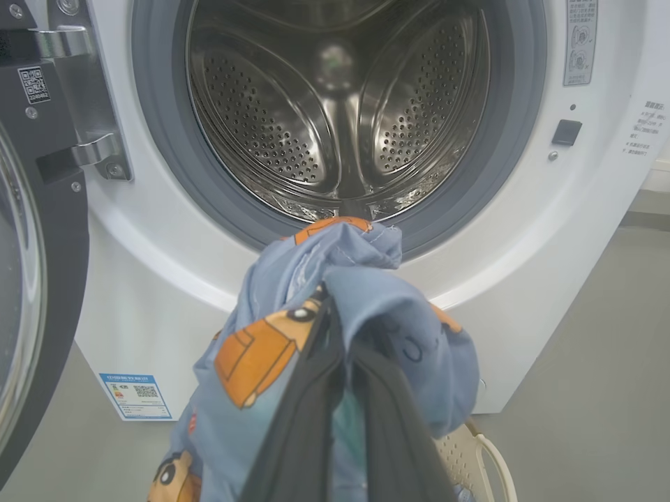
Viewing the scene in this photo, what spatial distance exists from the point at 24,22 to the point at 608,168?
1.532 feet

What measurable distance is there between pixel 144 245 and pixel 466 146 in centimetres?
33.6

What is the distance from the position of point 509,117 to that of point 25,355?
37.5 cm

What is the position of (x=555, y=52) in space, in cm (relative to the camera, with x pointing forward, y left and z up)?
(27.4, -18.3, 16.5)

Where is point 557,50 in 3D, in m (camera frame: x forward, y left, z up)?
(0.274, -0.184, 0.167)

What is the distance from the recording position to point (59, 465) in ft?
1.535

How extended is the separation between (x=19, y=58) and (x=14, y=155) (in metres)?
0.069

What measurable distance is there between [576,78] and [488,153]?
0.092 m

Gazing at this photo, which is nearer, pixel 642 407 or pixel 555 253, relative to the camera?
pixel 555 253

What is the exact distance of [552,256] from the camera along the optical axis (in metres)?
0.362

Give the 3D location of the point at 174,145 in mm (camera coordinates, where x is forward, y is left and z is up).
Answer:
(311, 139, 91)

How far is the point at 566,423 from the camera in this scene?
21.98 inches

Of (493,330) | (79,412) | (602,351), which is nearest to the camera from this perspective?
(493,330)

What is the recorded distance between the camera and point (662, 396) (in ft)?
1.995

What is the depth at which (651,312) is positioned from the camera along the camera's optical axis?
2.729 feet

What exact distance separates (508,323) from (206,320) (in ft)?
1.207

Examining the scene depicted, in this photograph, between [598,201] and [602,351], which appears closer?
[598,201]

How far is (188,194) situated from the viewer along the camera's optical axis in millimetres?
336

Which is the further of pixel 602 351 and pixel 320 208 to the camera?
pixel 602 351

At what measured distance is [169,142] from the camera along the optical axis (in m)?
0.309

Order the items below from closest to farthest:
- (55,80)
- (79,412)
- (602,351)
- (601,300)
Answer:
(55,80) < (79,412) < (602,351) < (601,300)

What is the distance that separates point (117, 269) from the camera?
355 millimetres

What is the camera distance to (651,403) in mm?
596
